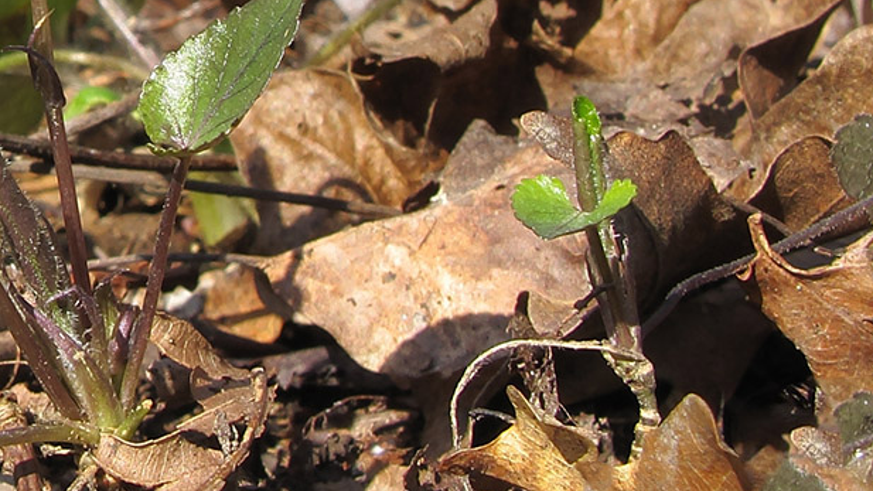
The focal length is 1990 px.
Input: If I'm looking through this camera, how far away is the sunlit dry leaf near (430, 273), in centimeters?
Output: Approximately 16.7cm.
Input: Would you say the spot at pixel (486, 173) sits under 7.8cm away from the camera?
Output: no
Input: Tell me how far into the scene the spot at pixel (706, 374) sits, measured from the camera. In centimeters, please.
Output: That's 16.0cm.
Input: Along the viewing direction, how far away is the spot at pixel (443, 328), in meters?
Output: The camera is 0.163m from the spot at pixel (443, 328).
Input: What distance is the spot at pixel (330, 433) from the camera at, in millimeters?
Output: The spot at pixel (330, 433) sits about 167mm away.
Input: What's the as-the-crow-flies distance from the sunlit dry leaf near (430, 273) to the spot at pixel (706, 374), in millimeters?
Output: Around 24mm, point to point.
